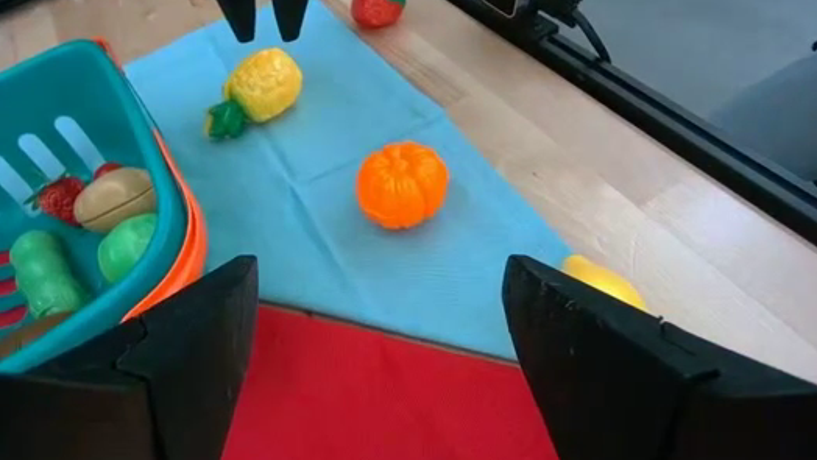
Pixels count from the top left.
> how far is the pineapple at <258, 83> off the gripper centerline, left or right?
left by 6.8 cm
> Going 60 cm along the direction the fingers point: short of the pineapple at <258, 83> still?
no
